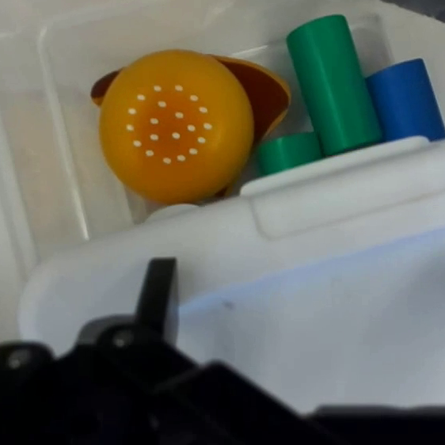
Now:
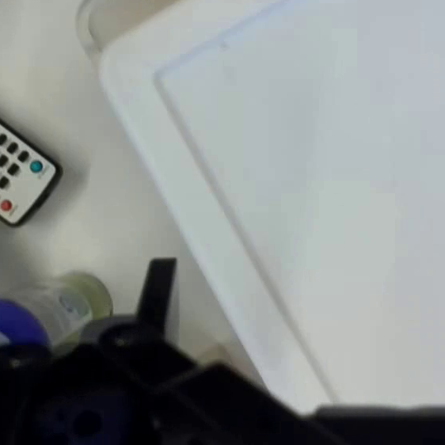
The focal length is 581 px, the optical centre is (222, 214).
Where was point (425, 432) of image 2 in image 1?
on the gripper
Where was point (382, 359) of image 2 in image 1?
out of view
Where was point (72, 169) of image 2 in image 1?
out of view
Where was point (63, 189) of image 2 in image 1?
out of view
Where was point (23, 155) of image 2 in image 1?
out of view
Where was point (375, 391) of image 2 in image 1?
out of view
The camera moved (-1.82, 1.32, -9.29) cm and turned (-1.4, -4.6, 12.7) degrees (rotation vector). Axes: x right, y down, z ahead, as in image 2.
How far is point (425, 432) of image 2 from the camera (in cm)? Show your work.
Match in image 1: it moves with the camera, so can't triangulate
Depth by eye ≈ 9.2 cm
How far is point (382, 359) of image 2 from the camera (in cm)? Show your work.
Match in image 1: out of view, so can't triangulate
Depth by eye ≈ 24.5 cm
